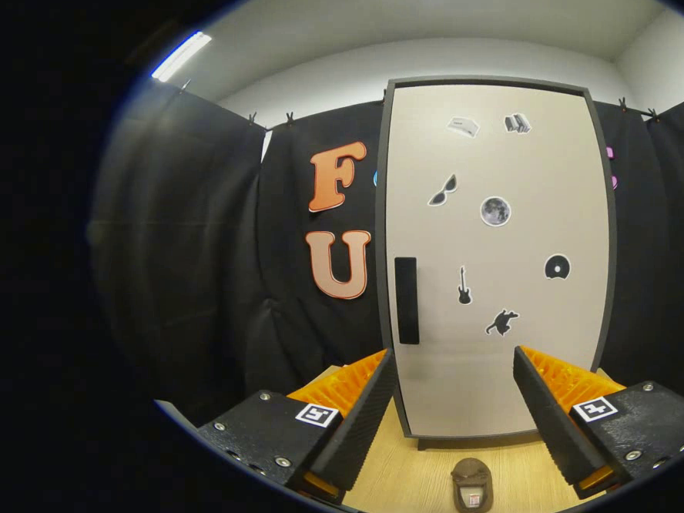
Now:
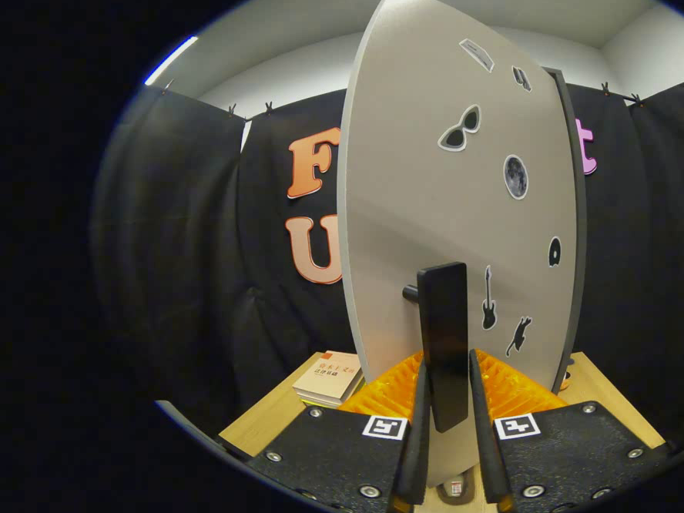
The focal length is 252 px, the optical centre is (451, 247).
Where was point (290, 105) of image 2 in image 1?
[312, 117]
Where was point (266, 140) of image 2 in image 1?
[287, 151]
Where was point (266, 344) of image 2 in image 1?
[280, 352]
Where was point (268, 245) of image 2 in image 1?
[286, 257]
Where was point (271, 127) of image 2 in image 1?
[292, 138]
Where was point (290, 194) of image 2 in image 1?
[311, 207]
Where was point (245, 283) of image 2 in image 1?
[262, 291]
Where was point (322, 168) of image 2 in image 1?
[345, 182]
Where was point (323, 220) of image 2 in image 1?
[345, 236]
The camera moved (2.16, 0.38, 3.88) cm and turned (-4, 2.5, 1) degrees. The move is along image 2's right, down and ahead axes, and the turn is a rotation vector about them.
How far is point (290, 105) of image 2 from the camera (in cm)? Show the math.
Same point in image 1: (312, 117)
Lens distortion: too large to triangulate
Estimated depth ≈ 78.2 cm
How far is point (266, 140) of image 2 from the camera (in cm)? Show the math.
Same point in image 1: (287, 151)
Lens distortion: too large to triangulate
Estimated depth ≈ 79.5 cm
